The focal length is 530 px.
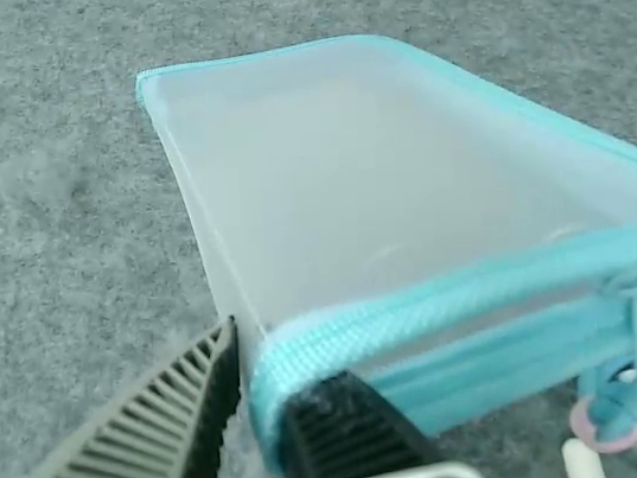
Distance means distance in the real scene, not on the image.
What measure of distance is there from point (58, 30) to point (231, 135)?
13.4 centimetres

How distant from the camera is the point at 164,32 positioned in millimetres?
277

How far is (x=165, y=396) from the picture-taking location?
9.9 centimetres

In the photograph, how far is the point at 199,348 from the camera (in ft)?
0.39

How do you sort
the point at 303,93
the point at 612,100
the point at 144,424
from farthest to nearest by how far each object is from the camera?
the point at 612,100, the point at 303,93, the point at 144,424

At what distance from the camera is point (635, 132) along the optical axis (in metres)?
0.25

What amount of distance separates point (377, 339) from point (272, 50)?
0.673 feet

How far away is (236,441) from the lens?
0.18m

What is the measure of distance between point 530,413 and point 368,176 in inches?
4.06

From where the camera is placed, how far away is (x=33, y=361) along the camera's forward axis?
0.19m

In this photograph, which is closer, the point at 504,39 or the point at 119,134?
the point at 119,134

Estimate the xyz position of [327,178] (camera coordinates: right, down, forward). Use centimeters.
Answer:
(0.4, -2.3, 20.1)

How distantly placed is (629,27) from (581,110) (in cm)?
6.6

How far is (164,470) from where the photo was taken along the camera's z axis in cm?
8.1

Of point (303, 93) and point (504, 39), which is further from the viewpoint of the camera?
point (504, 39)

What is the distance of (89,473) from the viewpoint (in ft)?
0.26

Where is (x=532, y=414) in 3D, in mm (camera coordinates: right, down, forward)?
(76, 62, 193)

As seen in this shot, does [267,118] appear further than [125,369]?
Yes

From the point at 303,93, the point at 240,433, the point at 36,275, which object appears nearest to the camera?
the point at 240,433

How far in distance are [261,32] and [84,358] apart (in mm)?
182

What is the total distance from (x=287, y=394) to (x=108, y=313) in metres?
0.13

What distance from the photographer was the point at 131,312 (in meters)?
0.20

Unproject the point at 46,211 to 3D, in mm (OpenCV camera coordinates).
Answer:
(-115, -12, 223)
